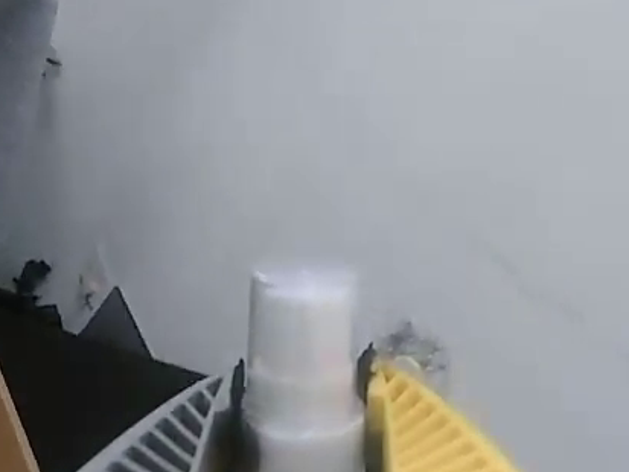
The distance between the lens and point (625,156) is 0.807 metres.
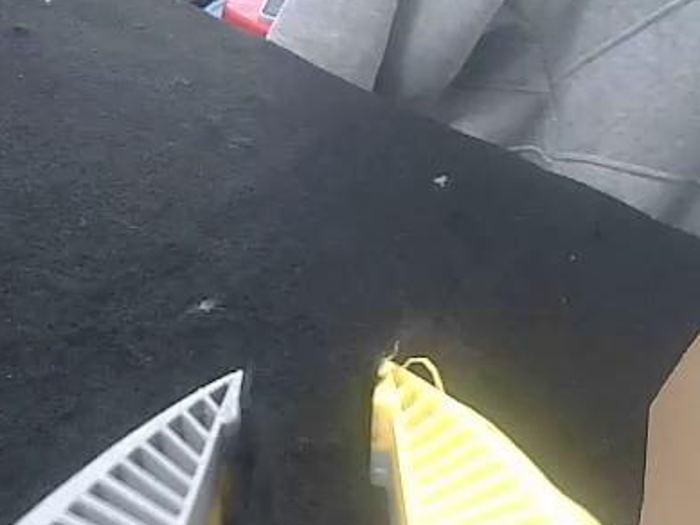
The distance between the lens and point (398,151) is 0.465 metres.
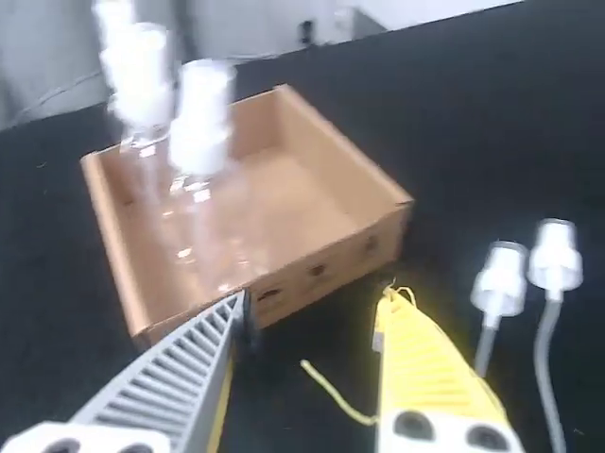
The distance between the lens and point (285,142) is 0.384 metres.
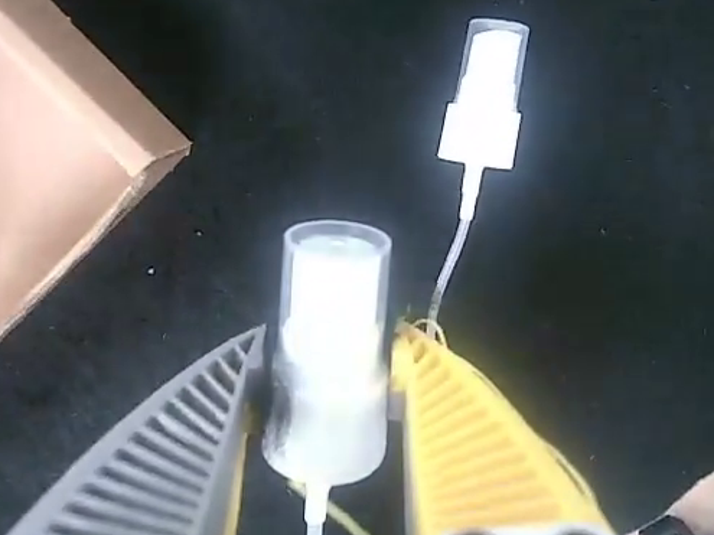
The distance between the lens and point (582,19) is 0.213 metres.
